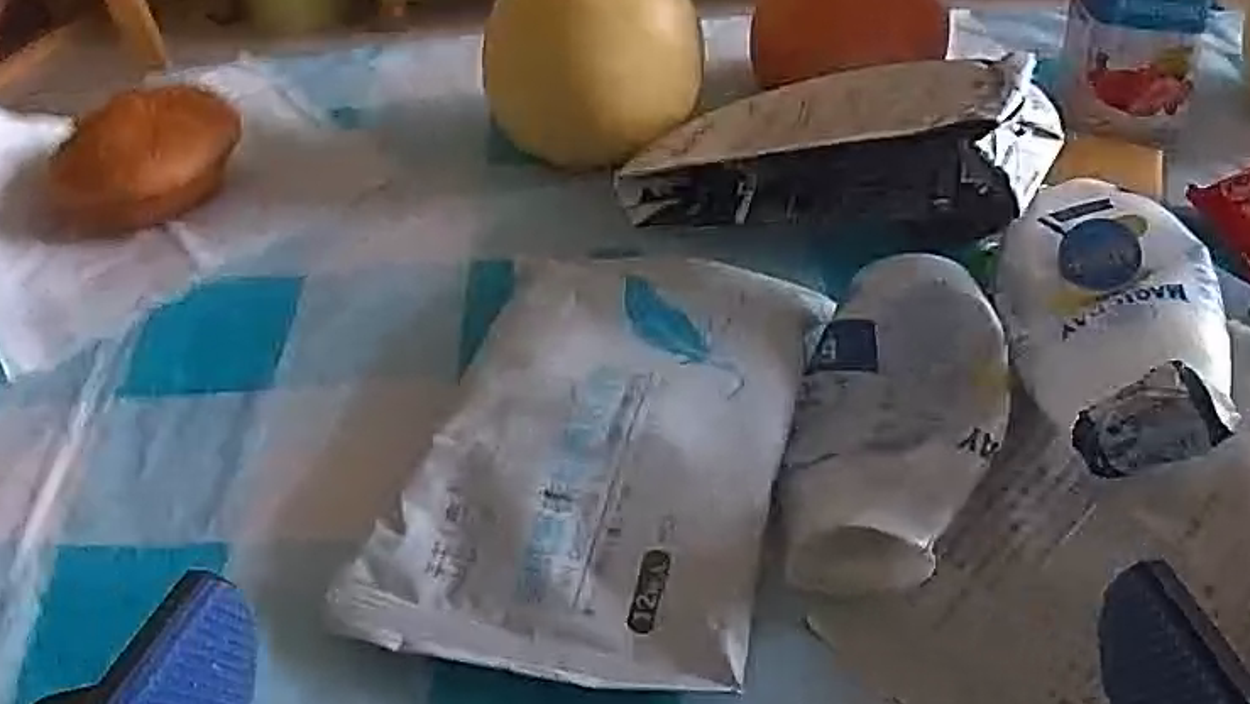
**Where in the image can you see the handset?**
not in frame

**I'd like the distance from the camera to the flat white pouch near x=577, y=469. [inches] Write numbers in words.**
nine inches

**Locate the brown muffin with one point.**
x=142, y=180

